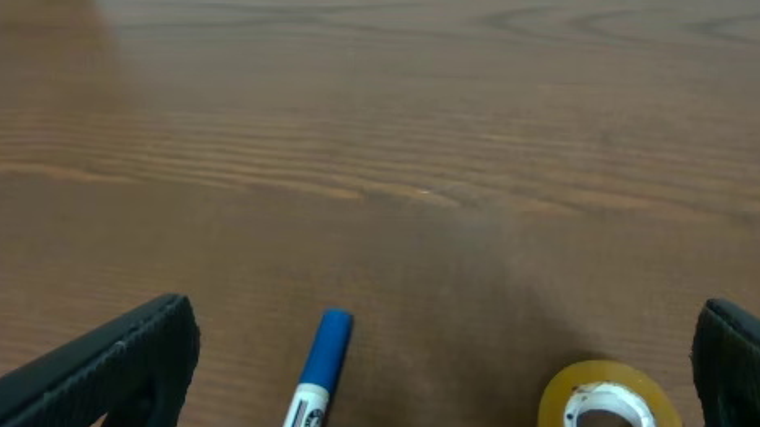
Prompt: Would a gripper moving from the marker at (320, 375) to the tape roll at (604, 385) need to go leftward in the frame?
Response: no

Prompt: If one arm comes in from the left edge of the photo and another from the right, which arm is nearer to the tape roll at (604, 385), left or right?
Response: right

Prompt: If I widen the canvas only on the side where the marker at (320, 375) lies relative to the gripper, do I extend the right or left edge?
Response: left

